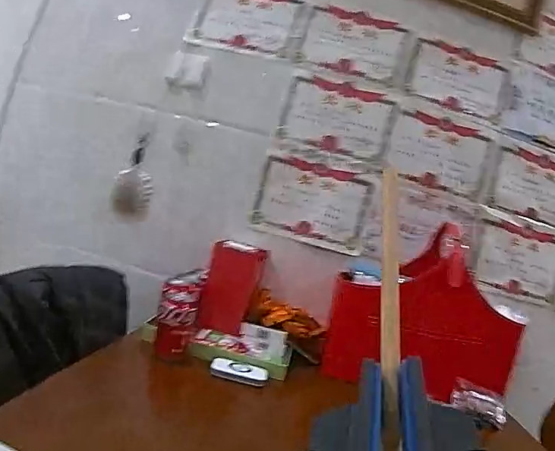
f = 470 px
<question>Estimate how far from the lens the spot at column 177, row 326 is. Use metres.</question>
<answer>~0.805 metres</answer>
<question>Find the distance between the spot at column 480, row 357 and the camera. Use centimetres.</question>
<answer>~87.9 centimetres</answer>
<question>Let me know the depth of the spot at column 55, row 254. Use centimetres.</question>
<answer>~119.1 centimetres</answer>
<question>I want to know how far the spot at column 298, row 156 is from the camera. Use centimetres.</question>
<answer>~112.3 centimetres</answer>
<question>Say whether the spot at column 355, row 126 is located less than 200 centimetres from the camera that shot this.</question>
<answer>yep</answer>
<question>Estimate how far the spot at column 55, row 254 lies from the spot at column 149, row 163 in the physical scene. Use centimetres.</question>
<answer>~36.9 centimetres</answer>
